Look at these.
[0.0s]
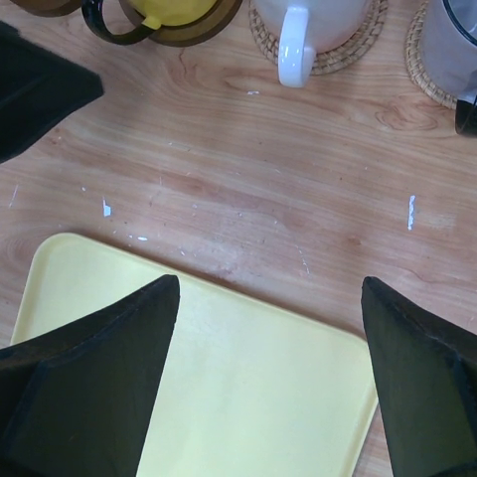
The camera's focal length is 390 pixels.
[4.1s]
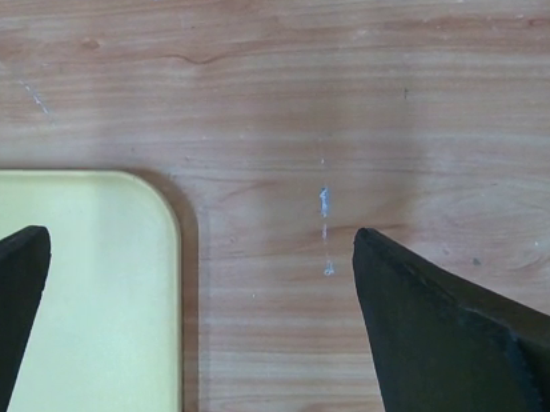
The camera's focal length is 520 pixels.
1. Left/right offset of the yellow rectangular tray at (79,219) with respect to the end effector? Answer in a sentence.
To be in line with the yellow rectangular tray at (79,219), the fingertips should slide 6.8 cm left.
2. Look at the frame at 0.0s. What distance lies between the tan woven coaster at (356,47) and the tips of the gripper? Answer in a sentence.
The Euclidean distance from the gripper fingertips to the tan woven coaster at (356,47) is 22.4 cm.
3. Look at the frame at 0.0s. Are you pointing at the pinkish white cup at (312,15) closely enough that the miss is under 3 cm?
No
